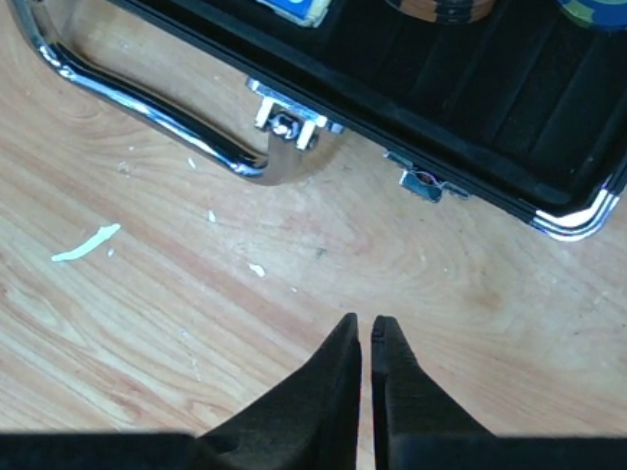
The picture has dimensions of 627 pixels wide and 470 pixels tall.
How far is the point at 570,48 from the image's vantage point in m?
0.19

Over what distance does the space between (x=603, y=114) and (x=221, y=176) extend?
0.14 meters

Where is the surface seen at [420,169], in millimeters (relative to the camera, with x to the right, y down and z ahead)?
(32, -19, 181)

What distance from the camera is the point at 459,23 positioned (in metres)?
0.17

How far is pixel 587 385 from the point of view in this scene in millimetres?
206

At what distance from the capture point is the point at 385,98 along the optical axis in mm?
178

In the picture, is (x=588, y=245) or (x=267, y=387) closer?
(x=588, y=245)

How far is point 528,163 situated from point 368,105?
5.6 cm

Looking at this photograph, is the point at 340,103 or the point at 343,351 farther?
the point at 340,103

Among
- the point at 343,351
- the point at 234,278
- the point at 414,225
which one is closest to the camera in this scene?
the point at 343,351

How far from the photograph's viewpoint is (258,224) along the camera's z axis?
23.5cm

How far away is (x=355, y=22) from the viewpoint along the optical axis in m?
0.19

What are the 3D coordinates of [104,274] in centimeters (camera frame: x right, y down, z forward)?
(-8.1, 1.6, 25.7)

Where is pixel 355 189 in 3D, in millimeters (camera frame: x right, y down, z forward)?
(15, -16, 222)

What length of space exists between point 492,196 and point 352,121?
0.151 ft

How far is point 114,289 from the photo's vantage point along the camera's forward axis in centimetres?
25.6

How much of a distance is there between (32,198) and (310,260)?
0.382ft

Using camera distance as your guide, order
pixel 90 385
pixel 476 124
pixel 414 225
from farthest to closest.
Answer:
pixel 90 385 → pixel 414 225 → pixel 476 124

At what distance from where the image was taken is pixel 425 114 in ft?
0.57

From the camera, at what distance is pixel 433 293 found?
218mm

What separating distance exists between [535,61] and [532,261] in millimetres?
67

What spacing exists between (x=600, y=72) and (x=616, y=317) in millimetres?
82

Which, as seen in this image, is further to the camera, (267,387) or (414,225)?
(267,387)
